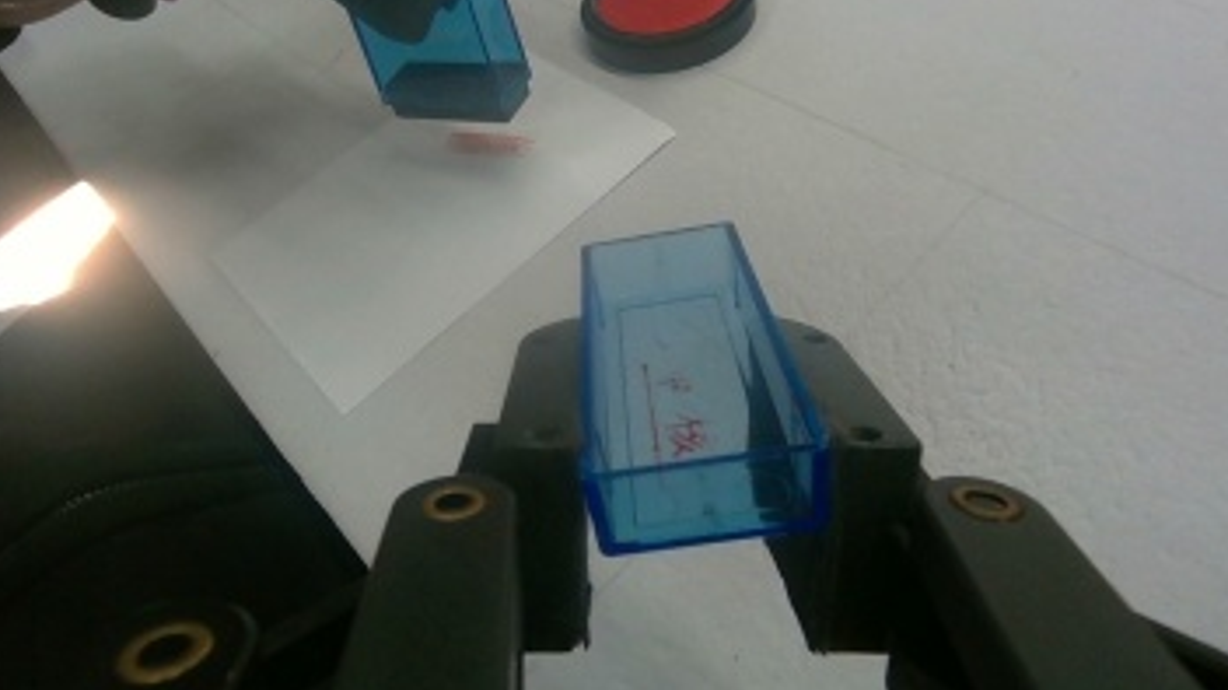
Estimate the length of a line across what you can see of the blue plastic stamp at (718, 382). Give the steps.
Physical span ~ 2.4 cm
Edges: (586, 400), (794, 373)
Apparent span = sqrt((794 - 586)**2 + (400 - 373)**2) = 210 px
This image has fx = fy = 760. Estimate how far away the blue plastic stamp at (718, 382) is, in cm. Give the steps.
Distance from the camera = focal length * physical span / apparent span = 760 * 2.4 / 210 = 8.7 cm
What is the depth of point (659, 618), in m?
0.18
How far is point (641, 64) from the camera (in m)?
0.29
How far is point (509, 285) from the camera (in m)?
0.24
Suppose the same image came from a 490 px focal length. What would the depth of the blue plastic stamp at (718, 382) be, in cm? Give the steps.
Distance from the camera = focal length * physical span / apparent span = 490 * 2.4 / 210 = 5.6 cm
